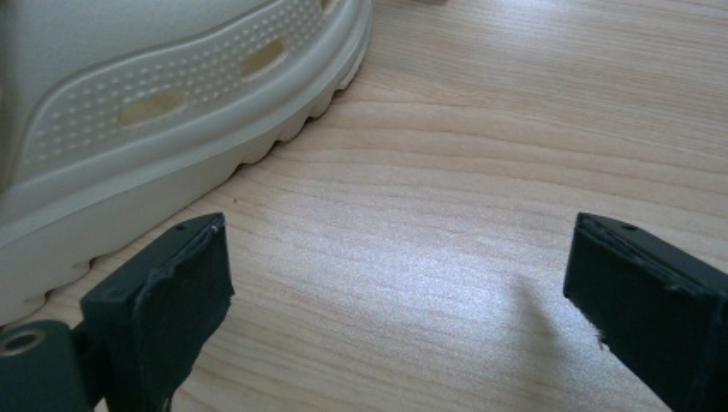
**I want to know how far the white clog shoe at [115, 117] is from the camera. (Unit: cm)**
9.9 centimeters

